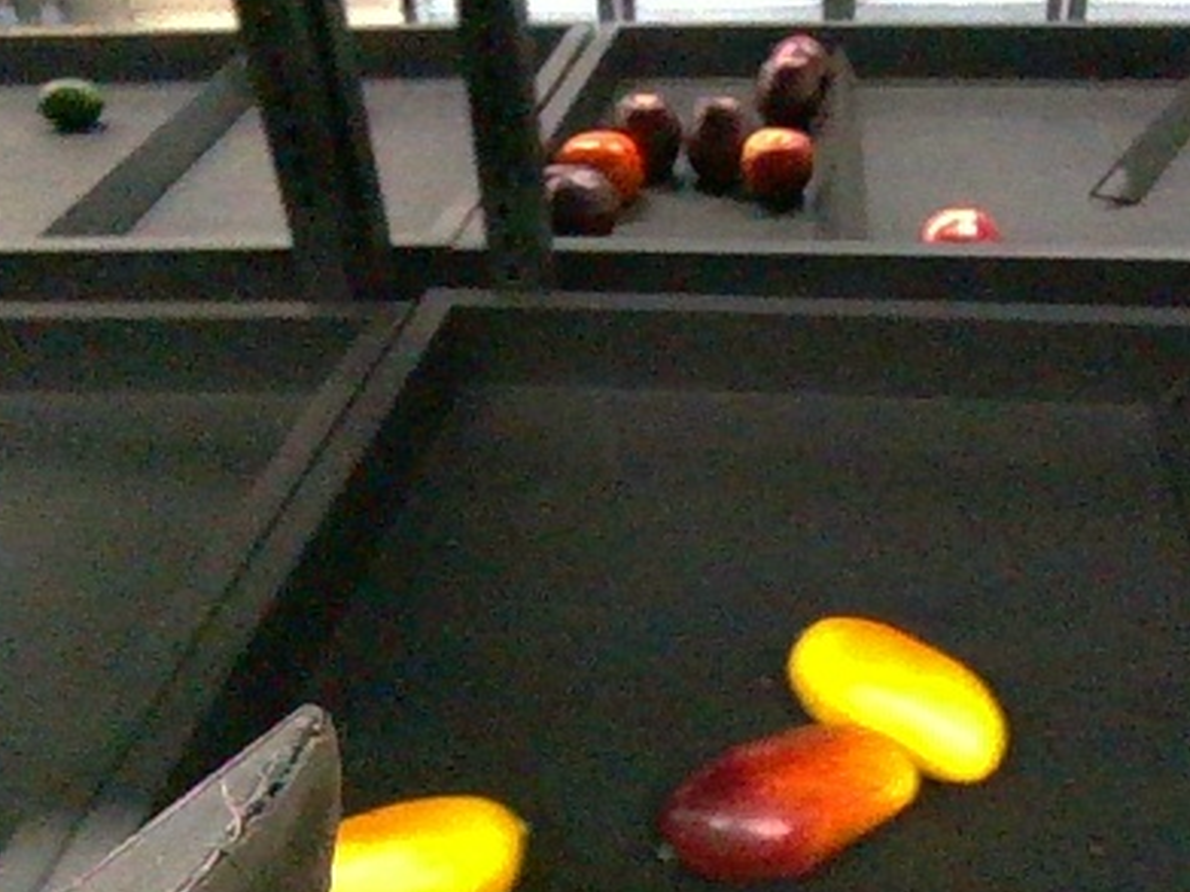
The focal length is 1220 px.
(1) How long do you think the yellow-orange mango located at [893, 698] is, in centimeters?
Solution: 12.0 centimeters.
(2) The red mango located at [792, 799] is how far from the yellow-orange mango located at [893, 698], in centimeters?
Solution: 8.8 centimeters.
